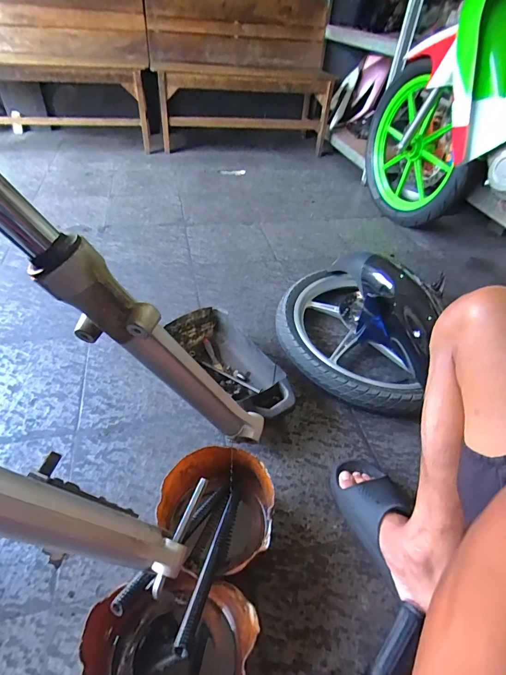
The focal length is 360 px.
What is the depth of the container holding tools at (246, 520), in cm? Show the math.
Endpoints: (221, 446), (222, 576)
Real size: about 21.7 cm
Size in pixels = sqrt((222 - 221)^2 + (576 - 446)^2) = 130 px
Depth = focal length * real size / size in pixels = 360 * 21.7 / 130 = 60.1 cm
